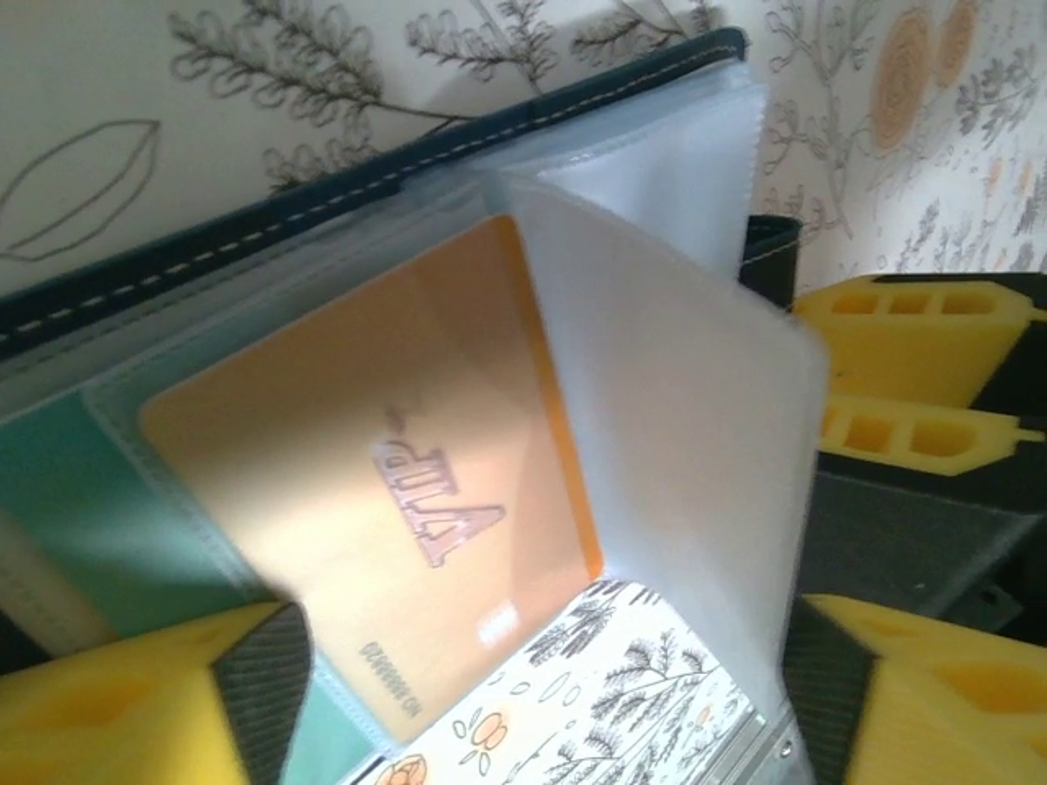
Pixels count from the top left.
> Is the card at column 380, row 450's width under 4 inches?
yes
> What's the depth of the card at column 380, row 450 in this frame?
8.8 centimeters
